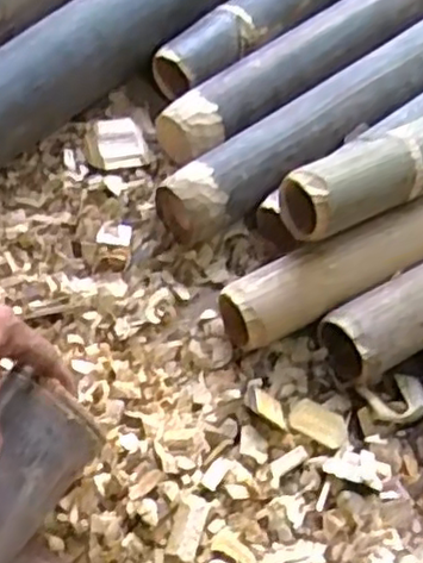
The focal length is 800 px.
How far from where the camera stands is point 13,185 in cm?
66.2

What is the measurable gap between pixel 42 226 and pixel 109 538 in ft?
0.84

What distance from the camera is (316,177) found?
569mm

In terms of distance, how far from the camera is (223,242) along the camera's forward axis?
641 mm

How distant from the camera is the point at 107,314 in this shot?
0.60 metres

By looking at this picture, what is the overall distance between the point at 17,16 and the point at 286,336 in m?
0.35

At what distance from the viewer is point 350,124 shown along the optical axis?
662 mm

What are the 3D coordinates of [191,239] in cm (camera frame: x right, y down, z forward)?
(-1.6, -3.2, 62.5)

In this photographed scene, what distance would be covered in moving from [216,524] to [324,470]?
8.8cm

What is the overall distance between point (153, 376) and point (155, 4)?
309 mm

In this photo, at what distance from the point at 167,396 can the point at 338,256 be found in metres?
0.16

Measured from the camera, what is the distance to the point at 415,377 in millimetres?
608

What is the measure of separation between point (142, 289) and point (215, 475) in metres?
0.16

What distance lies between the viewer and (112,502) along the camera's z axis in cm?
53.0

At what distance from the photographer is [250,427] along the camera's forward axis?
1.851 feet

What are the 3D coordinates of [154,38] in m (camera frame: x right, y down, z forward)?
(-0.049, -0.201, 0.684)

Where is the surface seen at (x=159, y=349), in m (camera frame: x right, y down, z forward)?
(-0.040, 0.052, 0.602)

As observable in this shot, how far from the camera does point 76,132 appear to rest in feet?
2.26
